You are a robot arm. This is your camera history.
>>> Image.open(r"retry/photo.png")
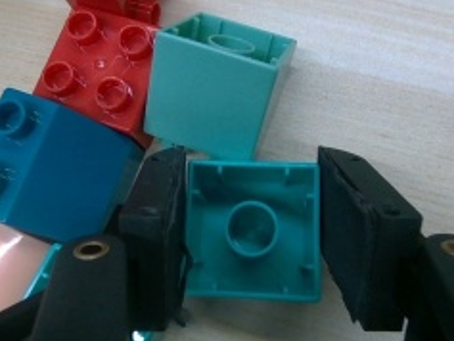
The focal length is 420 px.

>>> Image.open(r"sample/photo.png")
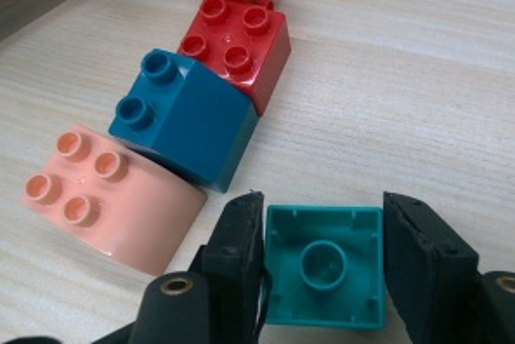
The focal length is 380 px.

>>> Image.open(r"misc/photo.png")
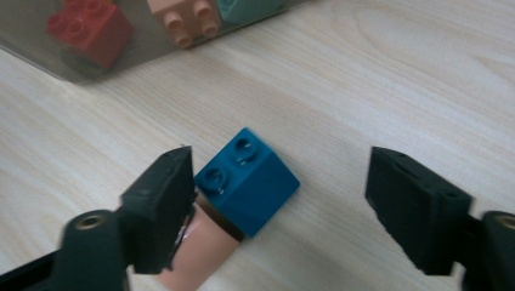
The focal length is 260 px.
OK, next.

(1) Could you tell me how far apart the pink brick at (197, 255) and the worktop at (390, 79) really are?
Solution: Approximately 13.0 centimetres
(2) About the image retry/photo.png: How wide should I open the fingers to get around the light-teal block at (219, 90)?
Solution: Approximately 3.1 centimetres
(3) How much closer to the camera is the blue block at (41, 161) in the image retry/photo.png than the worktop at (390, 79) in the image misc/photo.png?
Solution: 4.0 centimetres
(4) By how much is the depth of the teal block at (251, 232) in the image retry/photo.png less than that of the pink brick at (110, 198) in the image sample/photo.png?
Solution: 2.6 centimetres
